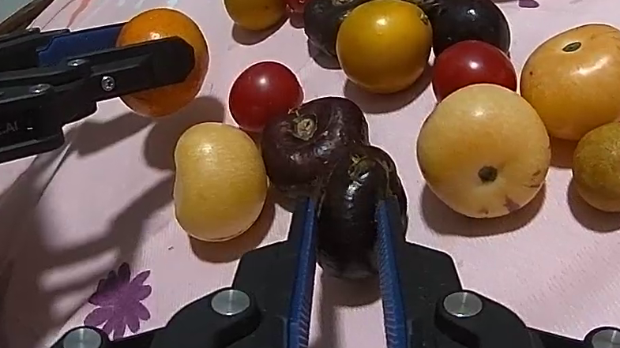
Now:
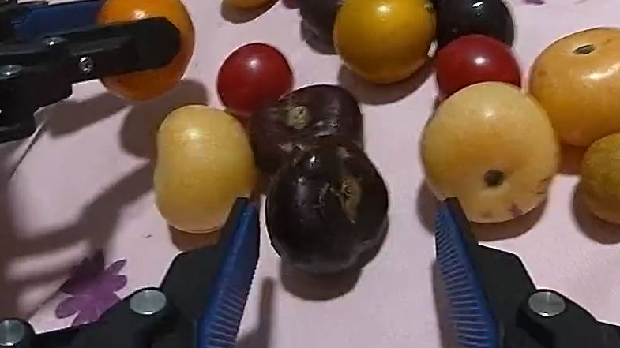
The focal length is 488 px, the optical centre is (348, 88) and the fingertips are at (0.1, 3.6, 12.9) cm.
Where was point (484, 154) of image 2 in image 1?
[476, 153]
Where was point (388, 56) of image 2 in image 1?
[388, 67]
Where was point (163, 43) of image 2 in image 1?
[178, 61]
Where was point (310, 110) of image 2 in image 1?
[316, 122]
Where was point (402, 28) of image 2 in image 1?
[399, 39]
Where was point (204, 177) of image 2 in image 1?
[219, 190]
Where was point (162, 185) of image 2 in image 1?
[181, 199]
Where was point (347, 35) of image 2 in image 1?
[348, 50]
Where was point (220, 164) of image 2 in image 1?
[234, 177]
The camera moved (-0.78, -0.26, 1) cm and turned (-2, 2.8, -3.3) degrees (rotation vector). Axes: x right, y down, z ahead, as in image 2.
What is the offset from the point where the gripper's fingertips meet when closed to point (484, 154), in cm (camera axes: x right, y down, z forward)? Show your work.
Same point in image 1: (476, 153)
Lens distortion: small
Corrected for the turn = (476, 153) rotated by (2, -2.8, 3.3) degrees = (447, 142)
Shift in x = 447 - 484 = -37 px
Pixels from centre = 447 - 348 = 99 px
Depth = (focal length * move right - pixels from centre * move ahead) / shift = (488 * (-0.78) - 99 * 1) / (-37) = (-380.64 - 99) / (-37) = -479.64 / (-37) = 13.0 cm
Right of the camera = (x - centre x) * depth / focal length = (484 - 348) * 13.0 / 488 = 3.6 cm
Down from the camera = (y - centre y) * depth / focal length = (154 - 88) * 13.0 / 488 = 1.8 cm
From the fingertips = (right, down, depth) - fingertips = (3.6, 1.8, 13.0) - (0.1, 3.6, 12.9) = (3.5, -1.8, 0.1) cm
Between the fingers? maybe
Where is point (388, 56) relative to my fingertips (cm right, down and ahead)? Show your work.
Same point in image 1: (388, 67)
Lens distortion: small
Corrected for the turn = (388, 67) rotated by (2, -2.8, 3.3) degrees = (366, 52)
Shift in x = 366 - 388 = -22 px
Pixels from centre = 366 - 348 = 18 px
Depth = (focal length * move right - pixels from centre * move ahead) / shift = (488 * (-0.78) - 18 * 1) / (-22) = (-380.64 - 18) / (-22) = -398.64 / (-22) = 18.1 cm
Right of the camera = (x - centre x) * depth / focal length = (388 - 348) * 18.1 / 488 = 1.5 cm
Down from the camera = (y - centre y) * depth / focal length = (56 - 88) * 18.1 / 488 = -1.2 cm
From the fingertips = (right, down, depth) - fingertips = (1.5, -1.2, 18.1) - (0.1, 3.6, 12.9) = (1.4, -4.8, 5.2) cm
Between the fingers? no
